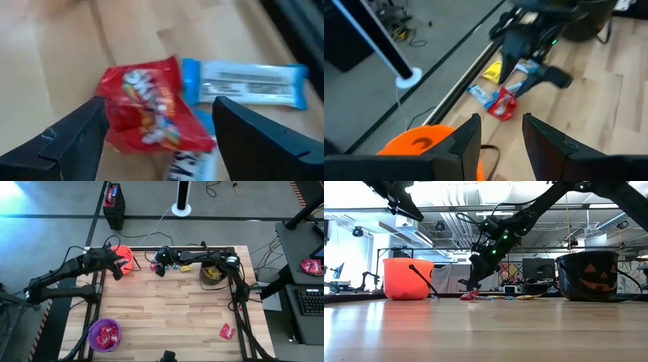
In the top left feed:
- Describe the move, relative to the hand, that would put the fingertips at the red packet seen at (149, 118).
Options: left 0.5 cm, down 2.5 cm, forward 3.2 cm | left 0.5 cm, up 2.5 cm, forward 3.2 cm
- left 0.5 cm, down 2.5 cm, forward 3.2 cm
